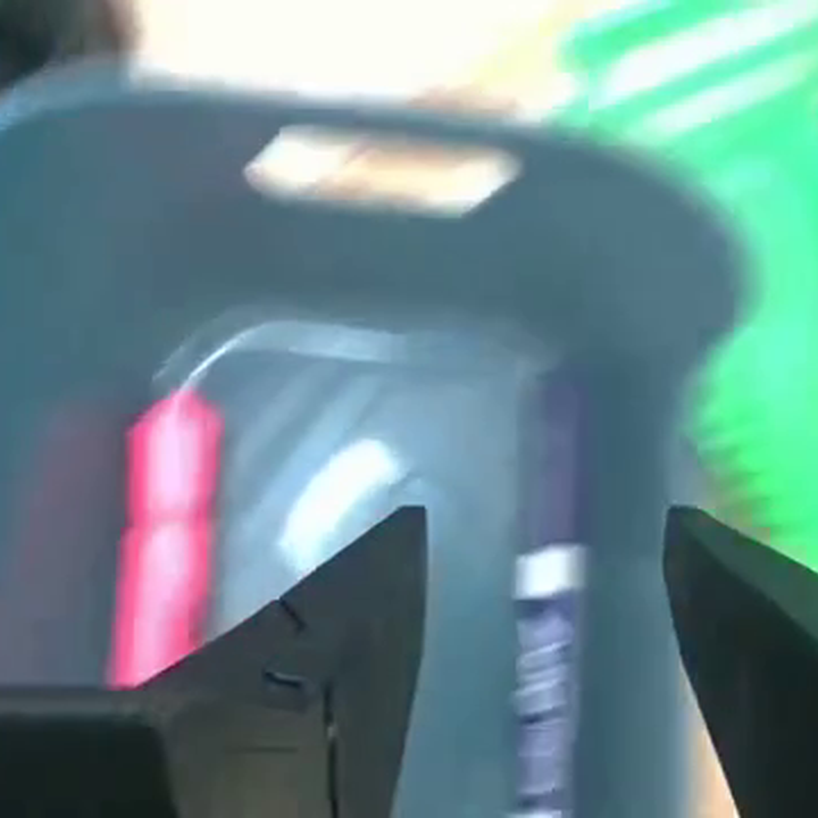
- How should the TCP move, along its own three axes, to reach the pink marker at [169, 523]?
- 8.7 centimeters to the left, then 3.0 centimeters down, then 6.1 centimeters forward.
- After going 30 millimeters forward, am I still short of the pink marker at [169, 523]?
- Yes.
